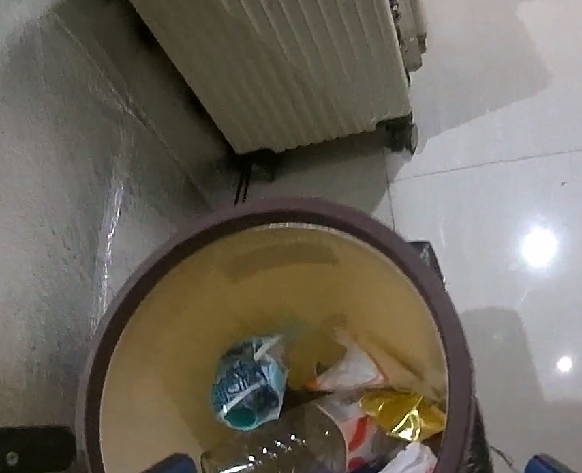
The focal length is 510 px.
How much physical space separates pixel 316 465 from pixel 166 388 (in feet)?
0.434

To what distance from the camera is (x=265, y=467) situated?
1.185ft

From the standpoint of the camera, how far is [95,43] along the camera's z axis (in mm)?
602

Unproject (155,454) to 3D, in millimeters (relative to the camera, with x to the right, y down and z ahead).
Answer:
(-103, 153, 337)

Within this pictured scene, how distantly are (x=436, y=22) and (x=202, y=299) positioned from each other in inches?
39.67

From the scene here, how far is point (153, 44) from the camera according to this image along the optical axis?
29.85 inches

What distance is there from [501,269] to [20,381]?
694 millimetres

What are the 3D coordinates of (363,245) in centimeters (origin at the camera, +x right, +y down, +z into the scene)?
(4.3, 0.5, 30.0)

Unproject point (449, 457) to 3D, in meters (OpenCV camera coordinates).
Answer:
(0.072, 0.100, 0.208)

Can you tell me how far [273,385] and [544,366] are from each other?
489 millimetres

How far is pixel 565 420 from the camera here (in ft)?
2.027

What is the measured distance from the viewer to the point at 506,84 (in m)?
0.948

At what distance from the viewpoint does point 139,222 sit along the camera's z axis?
638 millimetres

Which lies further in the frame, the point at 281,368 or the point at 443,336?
the point at 281,368

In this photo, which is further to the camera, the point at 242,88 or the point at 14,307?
the point at 242,88

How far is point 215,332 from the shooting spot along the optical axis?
0.395m

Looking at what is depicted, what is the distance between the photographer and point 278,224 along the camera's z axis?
0.329 meters

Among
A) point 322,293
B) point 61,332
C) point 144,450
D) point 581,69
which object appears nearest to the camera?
point 144,450

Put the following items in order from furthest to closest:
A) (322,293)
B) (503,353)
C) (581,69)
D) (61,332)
(581,69)
(503,353)
(61,332)
(322,293)

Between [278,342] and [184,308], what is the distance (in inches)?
3.38

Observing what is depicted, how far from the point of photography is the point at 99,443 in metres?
0.296

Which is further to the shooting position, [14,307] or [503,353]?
[503,353]

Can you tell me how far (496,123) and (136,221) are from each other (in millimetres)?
675
